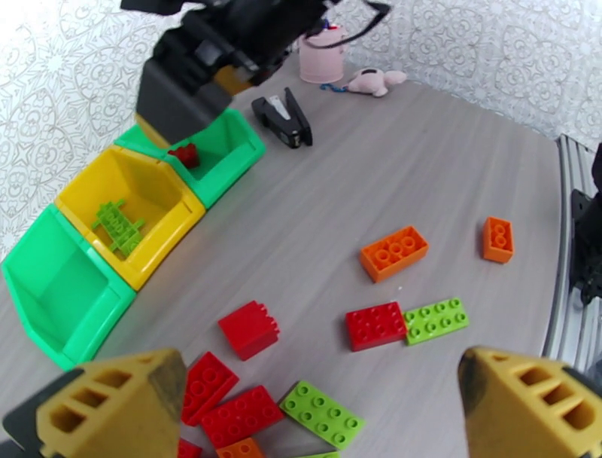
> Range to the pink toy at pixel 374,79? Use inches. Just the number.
21.0
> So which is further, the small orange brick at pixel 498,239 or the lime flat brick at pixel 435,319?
small orange brick
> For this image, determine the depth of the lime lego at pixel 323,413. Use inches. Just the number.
8.3
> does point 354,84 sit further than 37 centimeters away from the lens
yes
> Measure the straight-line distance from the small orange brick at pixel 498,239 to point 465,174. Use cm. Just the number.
13.1
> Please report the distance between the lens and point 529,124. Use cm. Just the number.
54.7
